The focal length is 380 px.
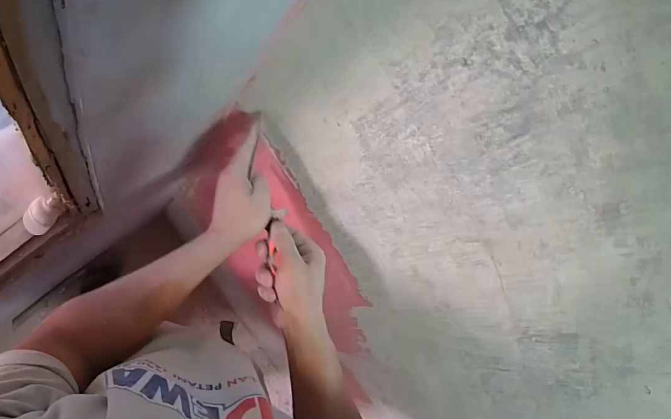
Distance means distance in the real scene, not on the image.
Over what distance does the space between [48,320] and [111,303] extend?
72 mm

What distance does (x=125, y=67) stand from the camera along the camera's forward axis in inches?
10.06

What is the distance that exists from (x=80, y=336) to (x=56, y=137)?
0.681ft

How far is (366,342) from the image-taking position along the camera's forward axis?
71.5 cm

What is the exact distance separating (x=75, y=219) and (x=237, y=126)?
35.9 centimetres

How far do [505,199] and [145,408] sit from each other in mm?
352

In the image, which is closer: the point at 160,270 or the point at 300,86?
the point at 160,270

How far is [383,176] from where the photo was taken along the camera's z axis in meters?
0.444

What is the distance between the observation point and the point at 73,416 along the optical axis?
0.164m

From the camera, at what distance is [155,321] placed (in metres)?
0.376

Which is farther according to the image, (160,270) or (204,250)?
(204,250)

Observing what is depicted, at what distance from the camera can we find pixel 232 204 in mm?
448

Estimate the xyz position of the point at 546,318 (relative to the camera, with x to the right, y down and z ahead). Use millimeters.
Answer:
(243, 109, 364)

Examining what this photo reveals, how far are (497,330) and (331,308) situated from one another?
382 millimetres

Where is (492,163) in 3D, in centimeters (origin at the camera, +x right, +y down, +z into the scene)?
(14.8, -4.4, 33.2)

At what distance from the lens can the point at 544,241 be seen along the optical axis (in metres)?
0.328

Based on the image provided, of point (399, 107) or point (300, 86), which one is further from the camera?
point (300, 86)

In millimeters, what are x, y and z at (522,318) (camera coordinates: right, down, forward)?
(222, 115, 388)

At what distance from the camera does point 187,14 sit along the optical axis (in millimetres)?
247

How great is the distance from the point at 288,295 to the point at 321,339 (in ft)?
0.216

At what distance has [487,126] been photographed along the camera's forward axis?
1.036 feet
